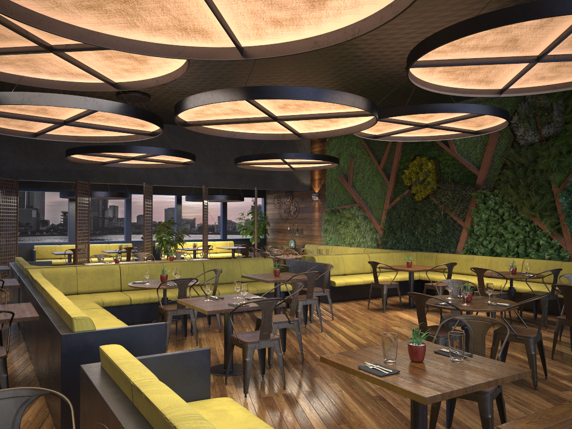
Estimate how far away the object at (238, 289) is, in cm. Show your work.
Opposite edges: (235, 279), (239, 297)
True span ≈ 21.2 cm
Span in the image = √((239 − 235)² + (297 − 279)²) = 18 px
Focal length ≈ 500 px
Depth = focal length × true span / span in the image = 500 × 21.2 / 18 = 588.9 cm
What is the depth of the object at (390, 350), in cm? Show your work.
Opposite edges: (389, 332), (389, 364)
True span ≈ 19.9 cm
Span in the image = 364 − 332 = 32 px
Depth = focal length × true span / span in the image = 500 × 19.9 / 32 = 310.9 cm
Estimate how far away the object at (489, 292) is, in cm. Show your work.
Opposite edges: (489, 282), (489, 302)
True span ≈ 22.1 cm
Span in the image = 302 − 282 = 20 px
Depth = focal length × true span / span in the image = 500 × 22.1 / 20 = 552.5 cm
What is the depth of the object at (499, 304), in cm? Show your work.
Opposite edges: (487, 303), (510, 305)
True span ≈ 24.2 cm
Span in the image = √((510 − 487)² + (305 − 303)²) = 23 px
Depth = focal length × true span / span in the image = 500 × 24.2 / 23 = 526.1 cm
